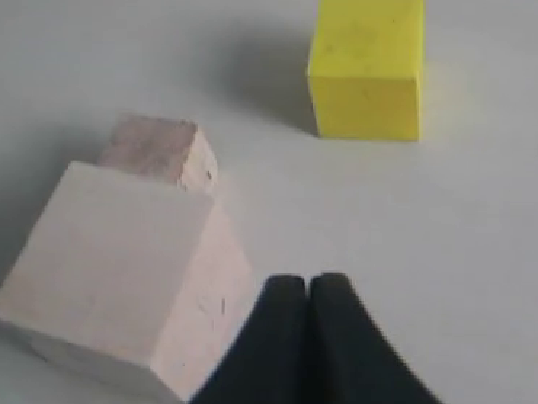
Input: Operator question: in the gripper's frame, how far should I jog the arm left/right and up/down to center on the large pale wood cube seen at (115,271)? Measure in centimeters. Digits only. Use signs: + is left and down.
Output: [8.0, 9.6]
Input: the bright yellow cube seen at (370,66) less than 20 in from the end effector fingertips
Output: yes
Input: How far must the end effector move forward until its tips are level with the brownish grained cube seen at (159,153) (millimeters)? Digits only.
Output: 260
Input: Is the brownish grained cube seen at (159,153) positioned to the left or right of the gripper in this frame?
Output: left
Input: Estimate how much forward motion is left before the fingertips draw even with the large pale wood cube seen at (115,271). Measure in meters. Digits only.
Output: 0.176
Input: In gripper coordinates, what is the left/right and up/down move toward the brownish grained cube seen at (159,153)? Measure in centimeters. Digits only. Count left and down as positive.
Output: [7.4, 7.5]
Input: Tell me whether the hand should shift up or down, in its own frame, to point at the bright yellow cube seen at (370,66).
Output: down
